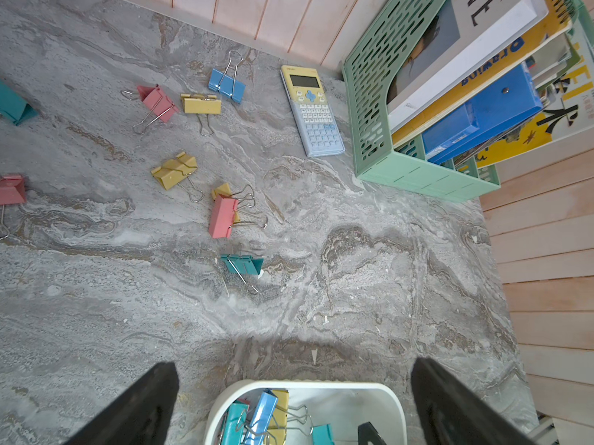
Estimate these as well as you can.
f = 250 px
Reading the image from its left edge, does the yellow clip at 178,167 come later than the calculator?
no
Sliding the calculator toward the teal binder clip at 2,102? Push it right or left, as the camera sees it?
left
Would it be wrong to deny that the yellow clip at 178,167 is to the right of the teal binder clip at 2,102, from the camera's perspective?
yes
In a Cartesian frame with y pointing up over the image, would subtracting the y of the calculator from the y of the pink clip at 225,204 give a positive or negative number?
negative
